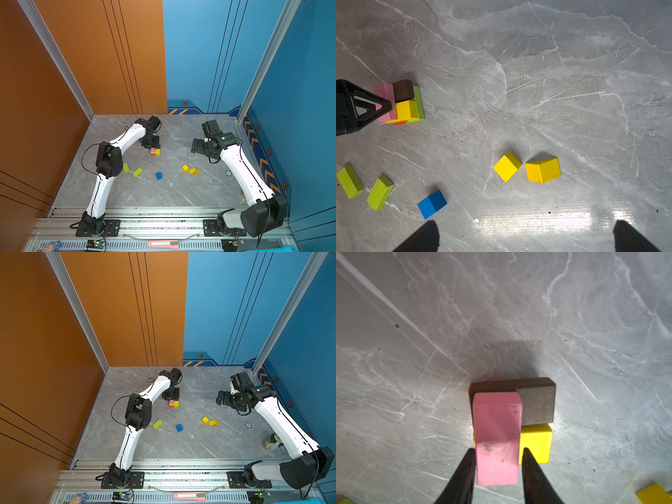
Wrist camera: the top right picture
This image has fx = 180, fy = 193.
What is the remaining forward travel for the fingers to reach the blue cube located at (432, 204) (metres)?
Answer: Around 0.163 m to go.
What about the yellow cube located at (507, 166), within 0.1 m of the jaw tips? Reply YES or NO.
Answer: NO.
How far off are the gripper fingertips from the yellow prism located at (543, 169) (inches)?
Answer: 7.0 in away.
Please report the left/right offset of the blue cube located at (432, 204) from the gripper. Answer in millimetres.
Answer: Around 161 mm to the left.
